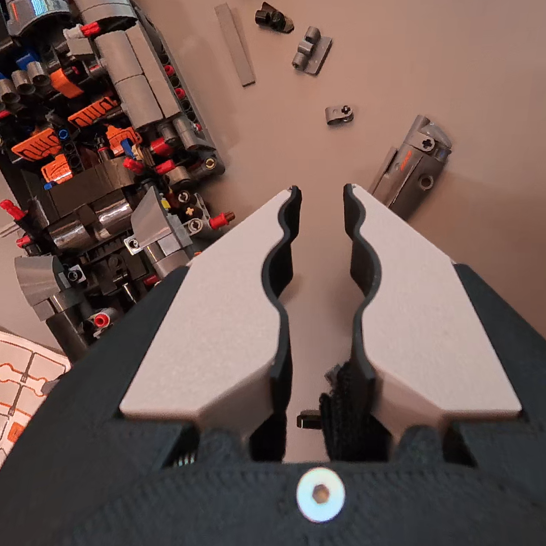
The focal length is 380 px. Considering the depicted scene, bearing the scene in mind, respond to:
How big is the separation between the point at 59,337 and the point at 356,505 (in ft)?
0.580

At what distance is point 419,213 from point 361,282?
0.108 m

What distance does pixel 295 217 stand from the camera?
0.124 m

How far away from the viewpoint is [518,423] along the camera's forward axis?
5.9 cm

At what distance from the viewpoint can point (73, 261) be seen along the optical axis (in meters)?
0.203

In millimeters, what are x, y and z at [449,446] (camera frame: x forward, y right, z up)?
(62, 29, -28)

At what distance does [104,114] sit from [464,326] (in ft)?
0.670

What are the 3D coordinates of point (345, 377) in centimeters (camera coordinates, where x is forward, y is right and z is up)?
(20.1, 3.9, -5.3)

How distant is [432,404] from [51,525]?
0.056 meters

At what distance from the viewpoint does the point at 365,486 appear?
0.052 metres

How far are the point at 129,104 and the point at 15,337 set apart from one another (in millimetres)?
152

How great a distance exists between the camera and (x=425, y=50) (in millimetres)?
192

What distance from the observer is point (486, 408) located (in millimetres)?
62

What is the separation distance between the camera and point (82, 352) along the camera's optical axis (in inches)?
7.52

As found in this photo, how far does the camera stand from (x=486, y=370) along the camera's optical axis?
0.067 metres

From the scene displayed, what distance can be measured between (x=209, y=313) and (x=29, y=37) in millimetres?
189

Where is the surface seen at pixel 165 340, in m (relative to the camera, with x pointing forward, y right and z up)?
(0.081, -0.020, -0.012)

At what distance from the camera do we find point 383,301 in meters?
0.083
